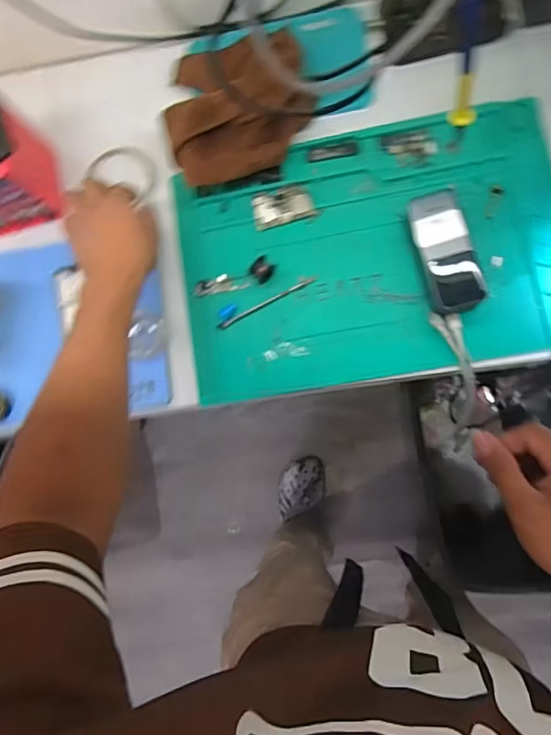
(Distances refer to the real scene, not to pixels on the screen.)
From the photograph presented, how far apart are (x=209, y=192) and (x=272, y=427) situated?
847 millimetres

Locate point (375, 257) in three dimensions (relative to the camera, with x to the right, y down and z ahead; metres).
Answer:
(0.118, -0.129, 0.587)

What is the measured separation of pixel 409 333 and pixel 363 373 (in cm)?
6.8

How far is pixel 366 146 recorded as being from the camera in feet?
1.970

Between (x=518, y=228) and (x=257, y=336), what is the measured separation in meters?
0.323

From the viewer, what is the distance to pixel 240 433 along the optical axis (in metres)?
1.378

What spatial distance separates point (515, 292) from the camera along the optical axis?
56.8 cm

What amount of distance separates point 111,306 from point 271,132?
28.2 cm

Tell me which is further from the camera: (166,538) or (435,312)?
(166,538)

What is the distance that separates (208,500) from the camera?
1.391m

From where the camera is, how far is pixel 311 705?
0.271 m

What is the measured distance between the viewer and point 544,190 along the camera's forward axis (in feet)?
1.853

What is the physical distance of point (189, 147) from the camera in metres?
0.555

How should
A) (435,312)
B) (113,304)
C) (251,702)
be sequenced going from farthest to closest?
1. (435,312)
2. (113,304)
3. (251,702)

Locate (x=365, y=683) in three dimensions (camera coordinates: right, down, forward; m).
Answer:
(0.055, 0.191, 0.310)

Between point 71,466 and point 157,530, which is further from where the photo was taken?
point 157,530

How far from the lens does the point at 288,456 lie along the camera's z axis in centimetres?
138.0

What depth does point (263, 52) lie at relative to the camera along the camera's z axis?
615 millimetres

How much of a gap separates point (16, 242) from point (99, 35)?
10.89 inches

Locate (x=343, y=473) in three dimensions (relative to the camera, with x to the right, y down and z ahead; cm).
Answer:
(18.2, 28.5, 135.9)

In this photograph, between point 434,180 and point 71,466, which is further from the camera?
point 434,180

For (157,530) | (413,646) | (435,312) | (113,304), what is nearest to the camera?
(413,646)

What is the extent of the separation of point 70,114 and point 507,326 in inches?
23.98
